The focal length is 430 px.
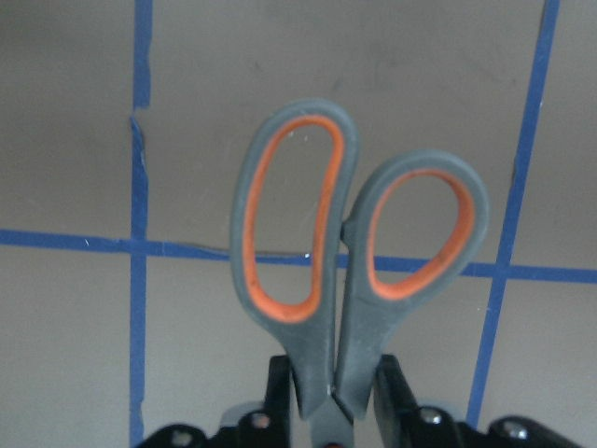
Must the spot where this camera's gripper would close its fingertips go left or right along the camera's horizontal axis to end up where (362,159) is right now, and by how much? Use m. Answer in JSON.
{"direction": "right", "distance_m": 0.027}

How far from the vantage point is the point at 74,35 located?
9.66 inches

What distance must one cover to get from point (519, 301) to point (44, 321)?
31.7 cm

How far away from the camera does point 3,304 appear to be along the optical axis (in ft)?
0.90

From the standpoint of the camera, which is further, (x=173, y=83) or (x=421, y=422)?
(x=173, y=83)

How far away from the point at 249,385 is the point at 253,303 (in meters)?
0.18

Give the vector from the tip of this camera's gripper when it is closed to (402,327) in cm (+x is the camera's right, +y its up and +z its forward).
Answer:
(5.8, -1.2, 13.5)

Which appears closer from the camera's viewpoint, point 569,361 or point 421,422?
point 421,422

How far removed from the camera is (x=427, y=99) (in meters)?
0.27

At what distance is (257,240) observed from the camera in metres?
0.28

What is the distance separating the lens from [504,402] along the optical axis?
1.029ft

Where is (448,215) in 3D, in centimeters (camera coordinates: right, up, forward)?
(9.7, 0.7, 28.2)

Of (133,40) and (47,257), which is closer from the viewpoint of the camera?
(133,40)

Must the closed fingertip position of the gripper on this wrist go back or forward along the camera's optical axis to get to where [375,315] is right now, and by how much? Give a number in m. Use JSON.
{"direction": "back", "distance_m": 0.018}

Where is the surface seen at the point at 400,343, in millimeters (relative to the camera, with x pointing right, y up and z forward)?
(70, -82, 298)

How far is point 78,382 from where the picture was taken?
28.9 centimetres

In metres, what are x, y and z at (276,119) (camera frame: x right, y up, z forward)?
(-0.013, 0.061, 0.250)

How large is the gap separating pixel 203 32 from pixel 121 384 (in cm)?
23.2

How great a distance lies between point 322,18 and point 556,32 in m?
0.14

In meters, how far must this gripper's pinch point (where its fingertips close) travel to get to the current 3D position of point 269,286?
0.13

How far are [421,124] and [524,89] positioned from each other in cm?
6.8

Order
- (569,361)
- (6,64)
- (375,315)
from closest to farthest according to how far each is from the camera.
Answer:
(375,315), (6,64), (569,361)

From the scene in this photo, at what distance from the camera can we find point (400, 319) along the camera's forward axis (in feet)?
0.47

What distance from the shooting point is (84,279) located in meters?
0.28

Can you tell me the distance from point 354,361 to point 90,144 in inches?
8.07

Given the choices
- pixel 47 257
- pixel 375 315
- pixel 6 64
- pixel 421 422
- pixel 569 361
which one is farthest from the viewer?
pixel 569 361

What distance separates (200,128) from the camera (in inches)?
10.25
